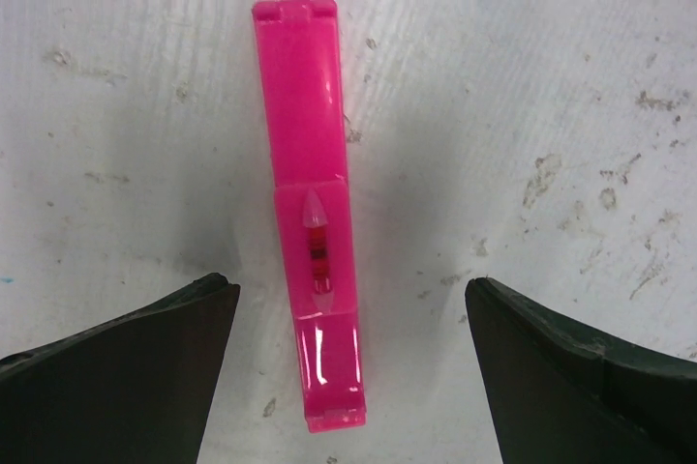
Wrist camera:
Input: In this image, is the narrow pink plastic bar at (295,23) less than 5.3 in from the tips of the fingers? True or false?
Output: true
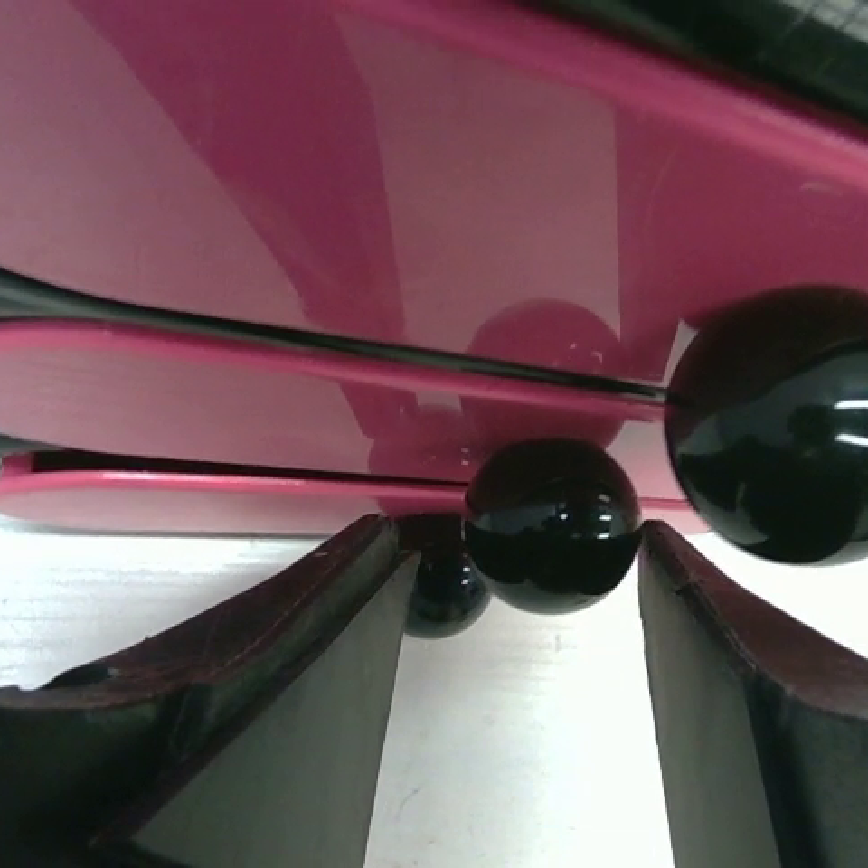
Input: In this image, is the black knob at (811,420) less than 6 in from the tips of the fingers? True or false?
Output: true
